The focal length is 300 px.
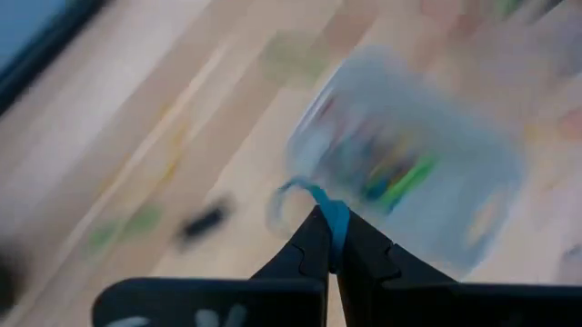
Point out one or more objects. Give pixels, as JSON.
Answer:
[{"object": "blue band", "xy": [319, 193]}]

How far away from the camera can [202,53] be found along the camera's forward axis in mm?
355

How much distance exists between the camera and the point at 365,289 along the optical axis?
65mm

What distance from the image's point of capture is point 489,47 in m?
0.387

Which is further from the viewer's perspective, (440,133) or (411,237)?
(440,133)

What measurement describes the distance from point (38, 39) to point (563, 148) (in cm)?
63.7

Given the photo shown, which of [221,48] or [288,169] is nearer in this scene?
[288,169]

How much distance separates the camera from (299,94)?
1.154 ft

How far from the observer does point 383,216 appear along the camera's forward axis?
32.0cm

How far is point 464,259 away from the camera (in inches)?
12.43

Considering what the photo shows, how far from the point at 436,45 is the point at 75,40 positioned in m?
0.448

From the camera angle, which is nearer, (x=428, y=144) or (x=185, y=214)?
(x=185, y=214)

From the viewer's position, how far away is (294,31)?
14.62 inches

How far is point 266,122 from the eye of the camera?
341 mm

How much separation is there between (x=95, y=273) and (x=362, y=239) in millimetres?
319

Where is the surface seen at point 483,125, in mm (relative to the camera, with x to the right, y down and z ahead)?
(233, -51, 359)

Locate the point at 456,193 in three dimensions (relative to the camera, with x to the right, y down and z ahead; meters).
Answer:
(0.185, 0.029, 0.332)

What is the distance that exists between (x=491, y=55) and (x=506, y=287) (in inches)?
17.79
